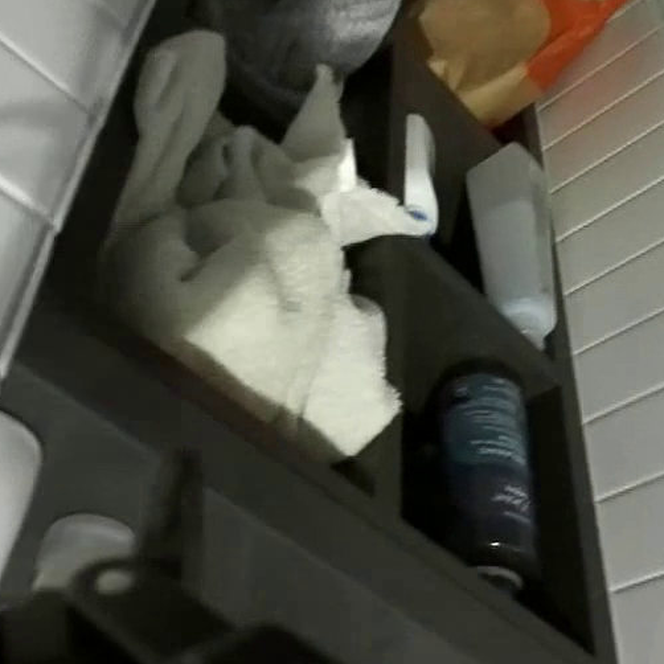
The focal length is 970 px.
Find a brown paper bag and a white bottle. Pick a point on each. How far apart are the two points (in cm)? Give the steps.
Brown paper bag: pixel (513, 13), depth: about 91.5 cm
White bottle: pixel (507, 181), depth: about 90.2 cm
Offset across the image: about 16.1 cm
Depth offset = 91.5 - 90.2 = 1.3 cm
Distance = sqrt(offset across the image^2 + depth offset^2) = sqrt(16.1^2 + 1.3^2) = 16.2 cm
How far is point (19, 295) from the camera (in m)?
0.338
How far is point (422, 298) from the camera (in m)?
0.687
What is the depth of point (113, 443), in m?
0.387
